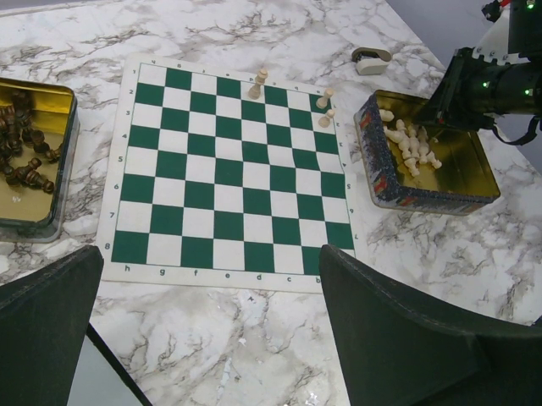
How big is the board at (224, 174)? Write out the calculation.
Physical size ≈ 33.1 cm
Edges: (108, 165), (354, 184)
Apparent size = √((354 - 108)² + (184 - 165)²) = 247 px
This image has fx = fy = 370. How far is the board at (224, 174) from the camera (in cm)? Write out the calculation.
Depth = focal length · physical size / apparent size = 370 · 33.1 / 247 = 49.6 cm
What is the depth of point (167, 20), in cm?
57.6
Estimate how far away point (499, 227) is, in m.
0.556
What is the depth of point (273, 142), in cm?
51.7
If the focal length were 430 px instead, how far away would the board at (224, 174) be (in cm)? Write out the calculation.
Depth = focal length · physical size / apparent size = 430 · 33.1 / 247 = 57.6 cm
